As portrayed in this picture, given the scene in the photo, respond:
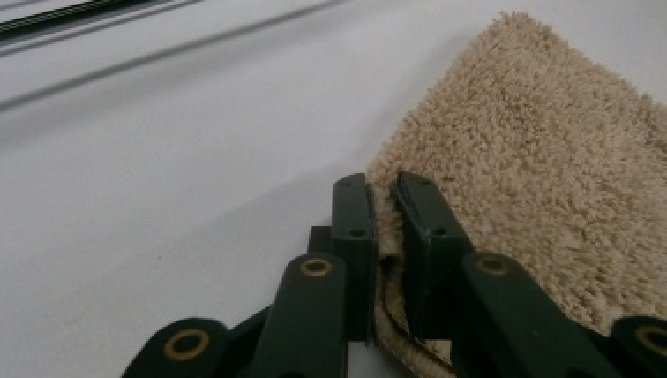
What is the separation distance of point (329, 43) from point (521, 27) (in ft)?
0.228

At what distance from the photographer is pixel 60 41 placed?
125 mm

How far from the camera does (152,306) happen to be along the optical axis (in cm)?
9.6

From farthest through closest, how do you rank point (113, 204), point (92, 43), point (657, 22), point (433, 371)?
1. point (657, 22)
2. point (92, 43)
3. point (113, 204)
4. point (433, 371)

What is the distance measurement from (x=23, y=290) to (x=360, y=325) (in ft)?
0.268

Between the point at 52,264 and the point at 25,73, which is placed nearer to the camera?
the point at 52,264

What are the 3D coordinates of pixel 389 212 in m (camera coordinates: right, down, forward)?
(0.013, 0.006, 0.091)

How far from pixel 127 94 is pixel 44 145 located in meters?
0.027

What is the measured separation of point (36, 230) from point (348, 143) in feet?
0.294

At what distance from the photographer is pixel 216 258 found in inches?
4.09

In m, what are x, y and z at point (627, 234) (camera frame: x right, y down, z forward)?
(0.079, 0.012, 0.100)

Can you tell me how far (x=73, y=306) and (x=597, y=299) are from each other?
4.96 inches

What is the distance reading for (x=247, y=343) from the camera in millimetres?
61

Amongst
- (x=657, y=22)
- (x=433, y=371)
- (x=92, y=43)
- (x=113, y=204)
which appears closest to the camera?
(x=433, y=371)

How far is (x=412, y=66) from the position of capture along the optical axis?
14.8 cm

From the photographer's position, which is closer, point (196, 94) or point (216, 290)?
point (216, 290)

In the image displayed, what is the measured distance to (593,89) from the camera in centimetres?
12.8

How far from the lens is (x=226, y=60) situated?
13.3 cm

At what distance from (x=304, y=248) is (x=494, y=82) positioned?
0.259ft

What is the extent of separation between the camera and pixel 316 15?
15.1cm

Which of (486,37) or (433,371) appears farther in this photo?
(486,37)

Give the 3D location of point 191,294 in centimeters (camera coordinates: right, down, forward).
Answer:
(-3.6, 2.7, 9.9)

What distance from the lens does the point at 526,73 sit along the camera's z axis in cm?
12.3
